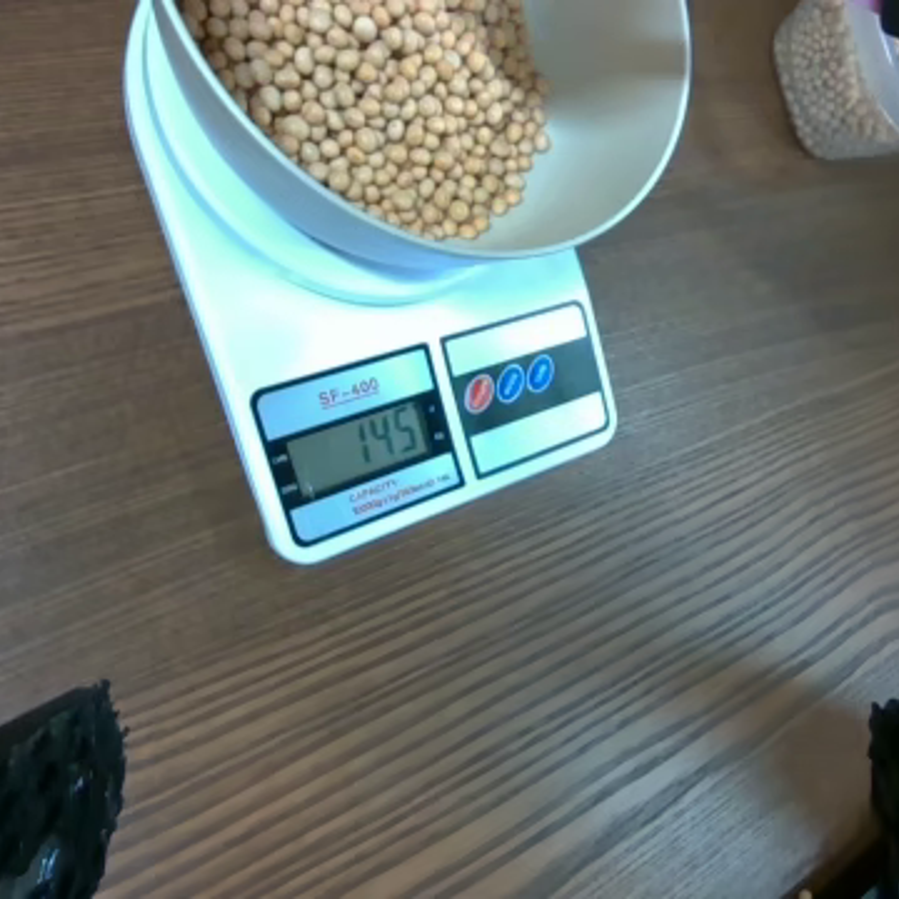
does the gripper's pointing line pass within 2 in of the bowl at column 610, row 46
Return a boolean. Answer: false
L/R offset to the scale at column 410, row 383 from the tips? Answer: left by 1.5 in
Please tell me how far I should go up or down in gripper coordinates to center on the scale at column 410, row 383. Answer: down by 1.4 in
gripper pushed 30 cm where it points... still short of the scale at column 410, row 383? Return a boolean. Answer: false
